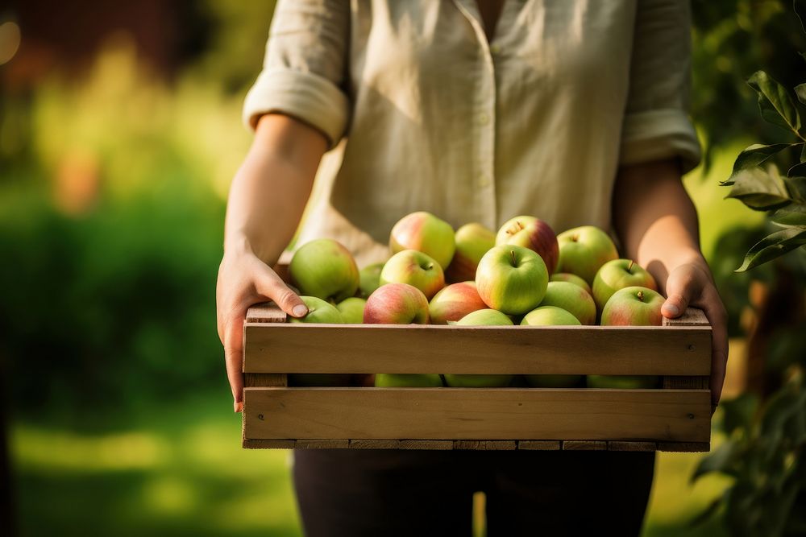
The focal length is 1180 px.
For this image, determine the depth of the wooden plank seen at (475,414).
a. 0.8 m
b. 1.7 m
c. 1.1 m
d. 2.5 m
c.

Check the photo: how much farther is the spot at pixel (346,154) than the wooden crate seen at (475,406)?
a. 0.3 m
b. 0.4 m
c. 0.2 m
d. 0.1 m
a.

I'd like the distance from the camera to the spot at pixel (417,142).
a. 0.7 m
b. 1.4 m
b.

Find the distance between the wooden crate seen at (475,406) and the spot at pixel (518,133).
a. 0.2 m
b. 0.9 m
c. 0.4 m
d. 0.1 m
c.

